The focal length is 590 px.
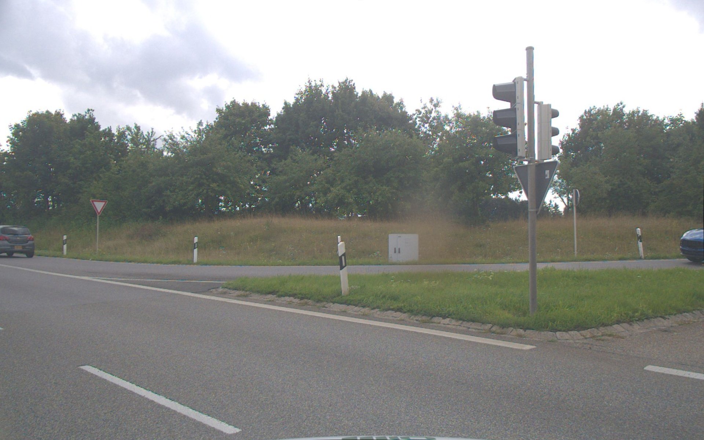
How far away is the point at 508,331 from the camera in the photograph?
8030 mm

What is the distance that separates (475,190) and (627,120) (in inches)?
1026

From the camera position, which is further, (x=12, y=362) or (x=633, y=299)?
(x=633, y=299)

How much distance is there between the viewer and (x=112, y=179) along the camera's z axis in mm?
44992

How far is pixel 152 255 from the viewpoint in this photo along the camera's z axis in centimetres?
3019

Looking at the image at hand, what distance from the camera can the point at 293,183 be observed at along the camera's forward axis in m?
43.8

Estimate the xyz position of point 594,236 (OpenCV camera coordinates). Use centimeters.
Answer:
(1143, 92, 2864)

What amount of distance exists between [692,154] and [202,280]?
1279 inches

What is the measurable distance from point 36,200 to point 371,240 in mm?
37553

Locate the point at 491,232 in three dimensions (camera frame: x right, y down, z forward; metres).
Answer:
(6.55, 0.76, 28.95)

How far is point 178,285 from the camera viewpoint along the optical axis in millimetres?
14677

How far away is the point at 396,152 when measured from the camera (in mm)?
37465

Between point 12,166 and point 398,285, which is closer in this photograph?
point 398,285

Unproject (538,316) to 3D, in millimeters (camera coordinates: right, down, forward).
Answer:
(2488, 1315, 8158)

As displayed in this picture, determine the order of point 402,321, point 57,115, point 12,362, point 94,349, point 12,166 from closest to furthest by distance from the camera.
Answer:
point 12,362 → point 94,349 → point 402,321 → point 12,166 → point 57,115

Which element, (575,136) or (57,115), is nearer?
(575,136)

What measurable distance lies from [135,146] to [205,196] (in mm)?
19933

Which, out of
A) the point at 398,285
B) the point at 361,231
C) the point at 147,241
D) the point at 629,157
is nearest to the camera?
the point at 398,285

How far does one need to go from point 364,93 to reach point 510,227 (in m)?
23.8

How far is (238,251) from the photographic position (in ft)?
97.1

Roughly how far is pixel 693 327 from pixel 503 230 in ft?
70.4

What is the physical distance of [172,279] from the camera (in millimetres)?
16331

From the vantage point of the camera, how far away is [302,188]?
43448mm
